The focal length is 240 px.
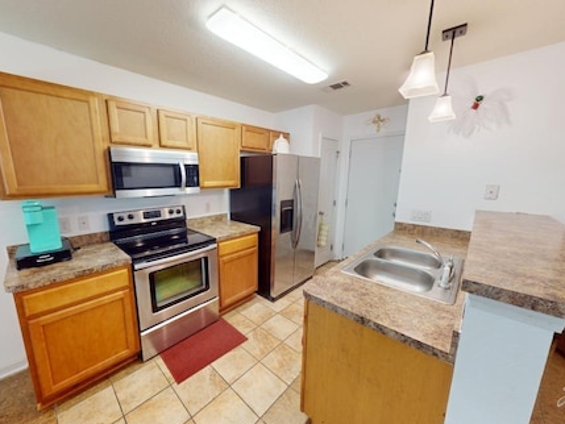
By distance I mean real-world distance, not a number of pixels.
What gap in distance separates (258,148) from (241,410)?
248cm

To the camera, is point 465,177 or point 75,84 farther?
point 465,177

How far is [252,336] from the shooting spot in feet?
6.96

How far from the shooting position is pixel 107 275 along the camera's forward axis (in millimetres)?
1460

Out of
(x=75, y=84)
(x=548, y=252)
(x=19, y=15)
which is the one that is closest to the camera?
(x=548, y=252)

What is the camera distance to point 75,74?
1664mm

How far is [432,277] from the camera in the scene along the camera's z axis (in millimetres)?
1588

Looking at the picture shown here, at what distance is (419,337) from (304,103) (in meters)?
2.83

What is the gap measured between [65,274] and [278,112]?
3068 mm

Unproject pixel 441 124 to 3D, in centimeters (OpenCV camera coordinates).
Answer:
(136, -77, 233)

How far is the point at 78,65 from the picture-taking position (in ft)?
5.50

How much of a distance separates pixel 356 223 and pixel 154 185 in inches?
115

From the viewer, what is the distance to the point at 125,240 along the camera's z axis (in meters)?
1.93

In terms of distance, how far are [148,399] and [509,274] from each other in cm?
200

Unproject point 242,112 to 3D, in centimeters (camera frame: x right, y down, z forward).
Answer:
(-57, -127, 301)

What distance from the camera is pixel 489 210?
2.24 m

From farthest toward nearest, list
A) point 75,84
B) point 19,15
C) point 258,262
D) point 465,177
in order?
1. point 258,262
2. point 465,177
3. point 75,84
4. point 19,15

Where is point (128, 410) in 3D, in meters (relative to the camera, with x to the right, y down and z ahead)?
(-1.02, 1.28, 1.37)

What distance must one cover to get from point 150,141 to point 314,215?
6.51 ft

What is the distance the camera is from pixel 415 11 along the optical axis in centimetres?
148

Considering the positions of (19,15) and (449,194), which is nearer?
(19,15)

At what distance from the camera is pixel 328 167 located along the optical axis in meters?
3.57

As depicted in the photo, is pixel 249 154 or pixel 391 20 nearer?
pixel 391 20
